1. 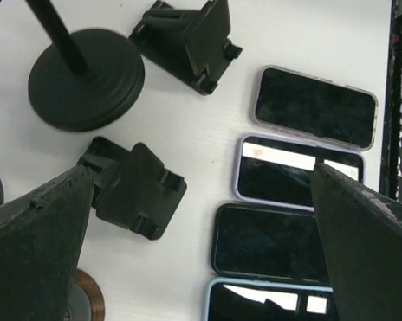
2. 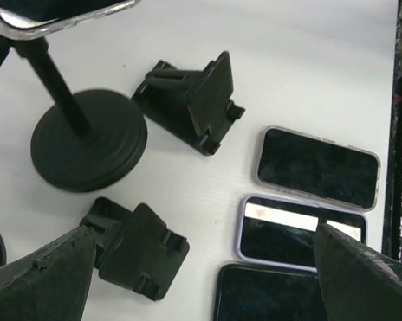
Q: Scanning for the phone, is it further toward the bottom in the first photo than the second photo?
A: no
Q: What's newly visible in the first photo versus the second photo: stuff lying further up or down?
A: down
